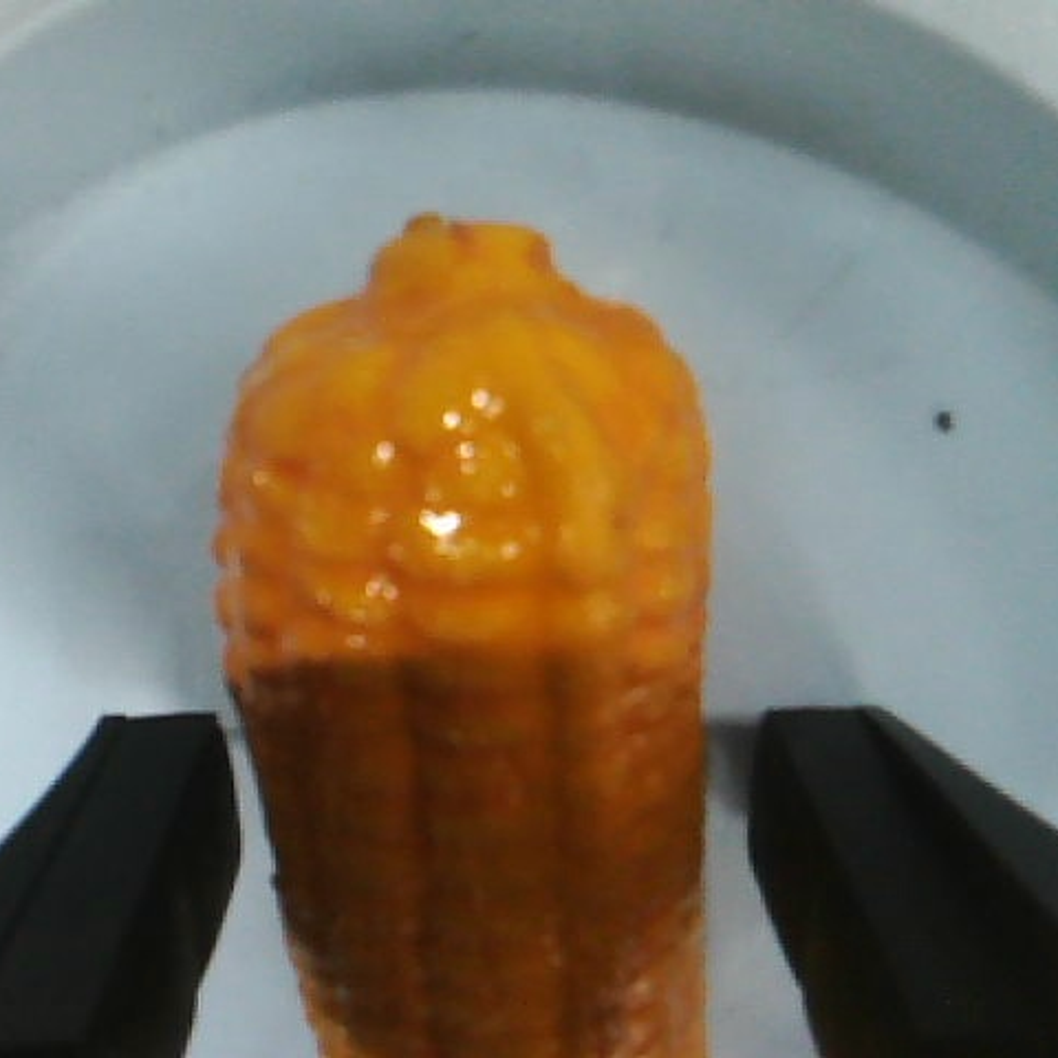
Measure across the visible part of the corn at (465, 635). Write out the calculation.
True size ~ 4.5 cm
Edges: (223, 635), (704, 635)
Size in the image = 704 - 223 = 481 px
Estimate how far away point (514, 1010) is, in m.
0.10
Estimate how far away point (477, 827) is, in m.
0.10
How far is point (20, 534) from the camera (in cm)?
13.7
